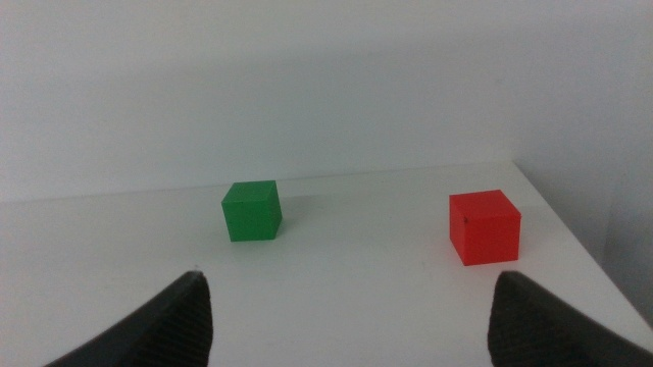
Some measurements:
Along the approach vector, what's the offset from the TCP to the red cube at [484, 214]?
a. 1.27 m
b. 0.13 m
c. 0.60 m
d. 0.28 m
Answer: d. 0.28 m
Along the line the hand is pointing, how far ahead of the fingertips does the green cube at [250, 202] lie?
a. 0.18 m
b. 0.08 m
c. 0.36 m
d. 0.04 m
Answer: c. 0.36 m
What left-right shift would put the TCP in line with the green cube at [250, 202]?
a. right by 0.09 m
b. left by 0.09 m
Answer: b. left by 0.09 m
how far left-right is the red cube at [484, 214] relative to the hand
a. right by 0.14 m
b. left by 0.14 m
Answer: a. right by 0.14 m
